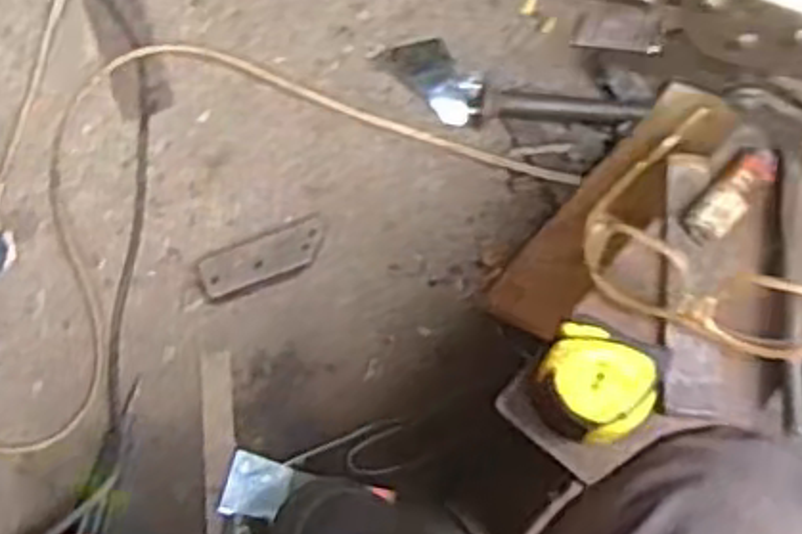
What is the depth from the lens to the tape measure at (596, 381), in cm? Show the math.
Opposite edges: (530, 381), (662, 381)
True size across the line of sight ~ 7.7 cm
Apparent size = 662 - 530 = 132 px
Focal length ~ 1110 px
Distance from the camera = focal length * true size / apparent size = 1110 * 7.7 / 132 = 64.8 cm
